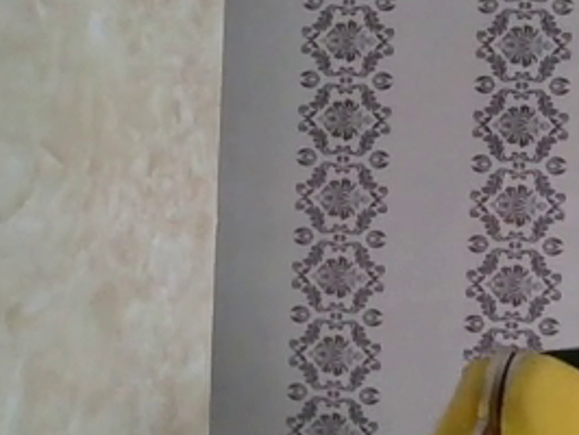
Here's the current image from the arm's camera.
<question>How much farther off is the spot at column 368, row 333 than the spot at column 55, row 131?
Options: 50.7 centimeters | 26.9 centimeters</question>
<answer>26.9 centimeters</answer>
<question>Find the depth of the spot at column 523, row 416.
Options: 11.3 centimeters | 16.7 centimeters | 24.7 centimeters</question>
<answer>11.3 centimeters</answer>
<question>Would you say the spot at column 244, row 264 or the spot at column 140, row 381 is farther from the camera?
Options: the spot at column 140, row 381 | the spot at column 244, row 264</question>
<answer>the spot at column 244, row 264</answer>
